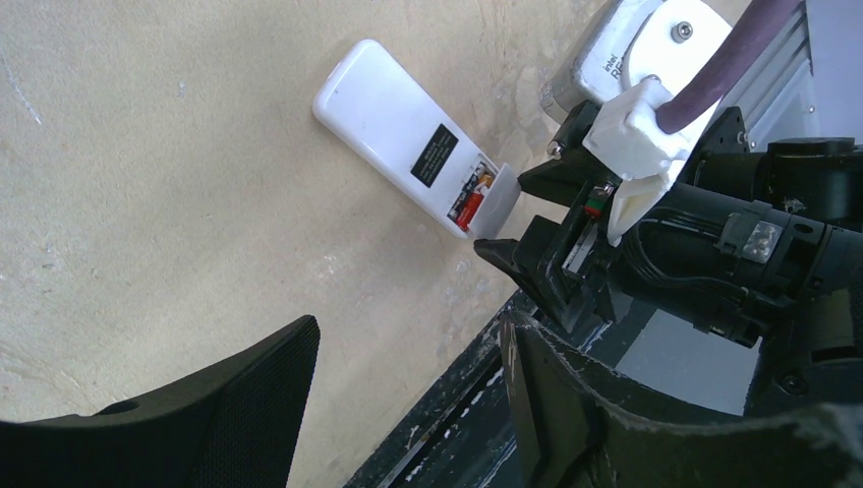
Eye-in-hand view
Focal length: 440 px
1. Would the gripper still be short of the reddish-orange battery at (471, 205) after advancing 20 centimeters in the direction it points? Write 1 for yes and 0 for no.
0
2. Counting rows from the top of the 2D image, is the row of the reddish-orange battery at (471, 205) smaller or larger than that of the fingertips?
Smaller
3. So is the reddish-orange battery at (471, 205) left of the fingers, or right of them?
Right
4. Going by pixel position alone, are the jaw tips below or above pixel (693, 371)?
Above
